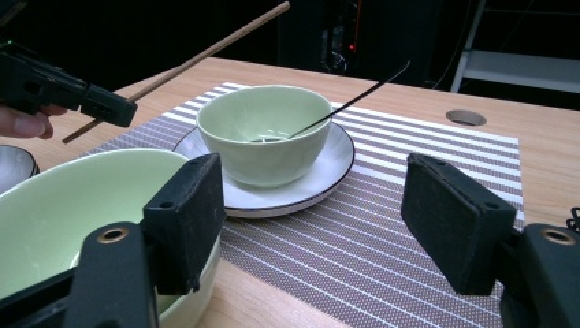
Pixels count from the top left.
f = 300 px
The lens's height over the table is 18.6 cm.
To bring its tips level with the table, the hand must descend 11.6 cm.
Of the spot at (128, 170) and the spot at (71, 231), the spot at (128, 170) is higher.
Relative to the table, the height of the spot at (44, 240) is 5.2 cm.
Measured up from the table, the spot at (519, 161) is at 0.0 cm.
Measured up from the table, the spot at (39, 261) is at 4.4 cm.
